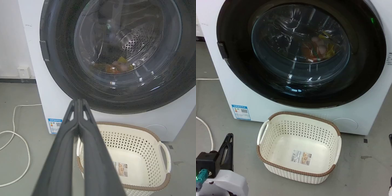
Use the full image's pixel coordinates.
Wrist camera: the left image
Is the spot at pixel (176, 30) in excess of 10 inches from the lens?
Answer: yes
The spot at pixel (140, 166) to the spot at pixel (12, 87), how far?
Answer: 43 inches
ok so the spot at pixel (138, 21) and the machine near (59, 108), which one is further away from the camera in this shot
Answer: the machine near (59, 108)
